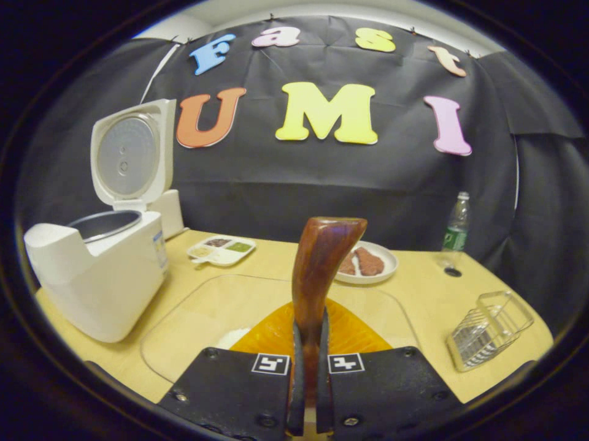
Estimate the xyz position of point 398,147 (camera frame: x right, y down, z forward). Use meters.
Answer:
(0.362, -0.298, 0.580)

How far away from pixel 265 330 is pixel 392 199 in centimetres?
65.4

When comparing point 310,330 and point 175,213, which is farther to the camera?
point 175,213

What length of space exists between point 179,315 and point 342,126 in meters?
0.76

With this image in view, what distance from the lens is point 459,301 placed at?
0.855 feet

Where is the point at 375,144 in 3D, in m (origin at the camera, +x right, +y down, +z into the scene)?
(0.278, -0.307, 0.601)

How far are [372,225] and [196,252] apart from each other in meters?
0.57

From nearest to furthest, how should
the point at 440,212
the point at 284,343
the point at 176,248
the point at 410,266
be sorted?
1. the point at 284,343
2. the point at 410,266
3. the point at 176,248
4. the point at 440,212

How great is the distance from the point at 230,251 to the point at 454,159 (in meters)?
0.84

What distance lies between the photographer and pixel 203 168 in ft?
2.22

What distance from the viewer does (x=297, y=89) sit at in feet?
1.98

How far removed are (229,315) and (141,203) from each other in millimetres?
308

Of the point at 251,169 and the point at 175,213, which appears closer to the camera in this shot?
the point at 175,213

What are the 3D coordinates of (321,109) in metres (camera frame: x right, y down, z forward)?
(0.093, -0.467, 0.617)

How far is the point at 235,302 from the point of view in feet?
1.00

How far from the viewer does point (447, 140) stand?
51.1cm

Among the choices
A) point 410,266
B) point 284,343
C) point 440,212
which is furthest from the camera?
point 440,212

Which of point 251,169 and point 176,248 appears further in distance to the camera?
point 251,169

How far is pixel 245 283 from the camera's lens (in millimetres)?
370

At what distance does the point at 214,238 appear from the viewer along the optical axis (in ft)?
1.91

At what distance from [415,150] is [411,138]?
0.171 feet

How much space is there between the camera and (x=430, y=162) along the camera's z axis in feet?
1.83

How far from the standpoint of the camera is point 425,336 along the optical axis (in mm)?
195
